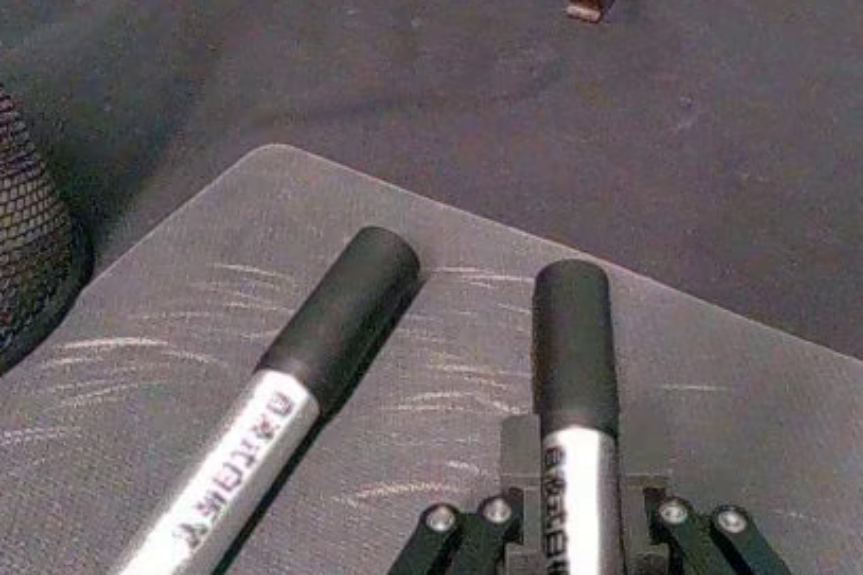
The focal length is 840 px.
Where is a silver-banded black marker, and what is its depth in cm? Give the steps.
Location: (329, 340)
Endpoints: (201, 453), (261, 497)
Apparent size = sqrt((261 - 201)**2 + (497 - 453)**2) = 74 px
True size ~ 1.5 cm
Distance = focal length * true size / apparent size = 840 * 1.5 / 74 = 17.0 cm
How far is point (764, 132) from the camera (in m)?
0.27
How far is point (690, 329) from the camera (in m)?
0.21
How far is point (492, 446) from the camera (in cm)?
18.9
